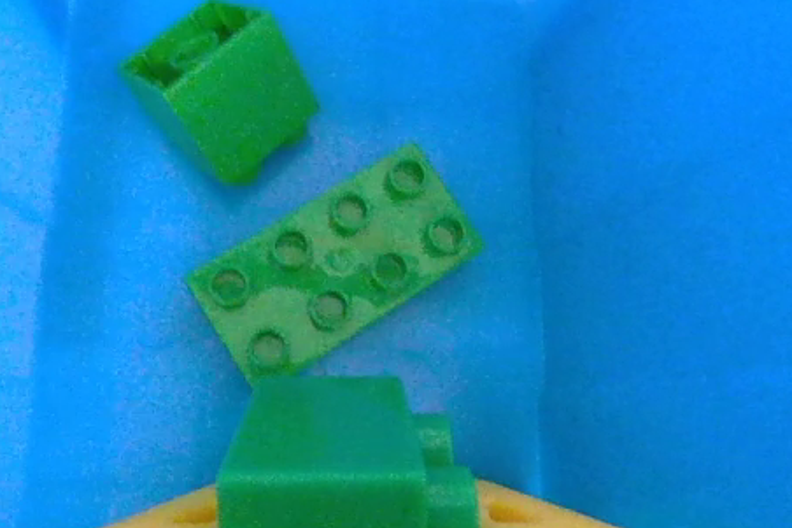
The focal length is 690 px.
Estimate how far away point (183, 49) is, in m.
0.165
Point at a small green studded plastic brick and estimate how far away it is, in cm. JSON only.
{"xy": [291, 292], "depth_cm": 15.5}
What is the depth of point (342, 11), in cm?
18.7
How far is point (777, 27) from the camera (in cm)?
10.0
